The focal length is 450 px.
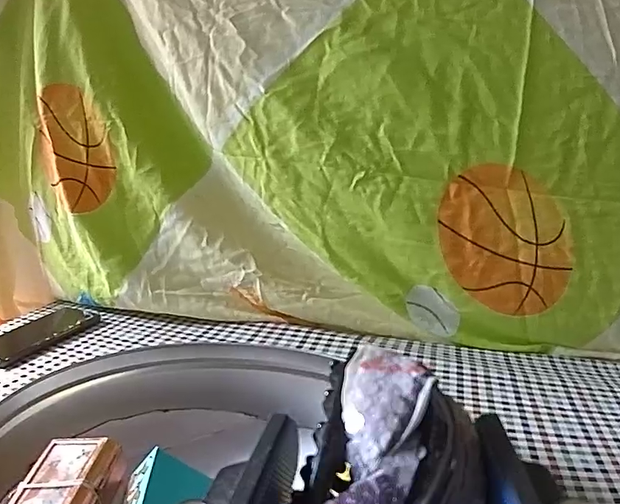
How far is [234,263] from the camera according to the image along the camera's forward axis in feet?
1.654

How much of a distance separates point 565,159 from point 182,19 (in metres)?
0.437

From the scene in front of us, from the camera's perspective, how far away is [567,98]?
1.276 ft

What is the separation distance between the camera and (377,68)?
0.418m

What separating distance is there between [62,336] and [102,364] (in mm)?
225

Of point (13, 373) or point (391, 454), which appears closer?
point (391, 454)

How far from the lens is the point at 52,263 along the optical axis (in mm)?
536

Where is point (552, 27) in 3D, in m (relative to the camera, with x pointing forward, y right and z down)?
(0.379, 0.237, -0.245)

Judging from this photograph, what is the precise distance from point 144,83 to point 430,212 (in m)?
0.356

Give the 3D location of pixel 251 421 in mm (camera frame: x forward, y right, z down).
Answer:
(299, -44, 117)

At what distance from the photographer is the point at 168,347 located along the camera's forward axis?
288 mm

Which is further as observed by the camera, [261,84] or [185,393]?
[261,84]

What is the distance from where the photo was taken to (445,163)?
0.426 m

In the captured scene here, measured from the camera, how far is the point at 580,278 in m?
0.419

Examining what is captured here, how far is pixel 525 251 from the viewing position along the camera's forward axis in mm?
426

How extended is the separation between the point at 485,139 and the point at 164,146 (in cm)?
34.5

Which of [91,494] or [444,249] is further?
[444,249]

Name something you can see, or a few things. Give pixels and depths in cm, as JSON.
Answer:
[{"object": "teal box", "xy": [153, 490], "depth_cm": 14.9}, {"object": "basketball-print sheet", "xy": [433, 102], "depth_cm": 41.6}, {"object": "round metal tray", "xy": [28, 420], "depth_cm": 21.4}, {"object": "pink-brown box", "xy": [57, 490], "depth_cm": 15.0}, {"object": "dark phone", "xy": [35, 335], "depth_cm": 42.7}]
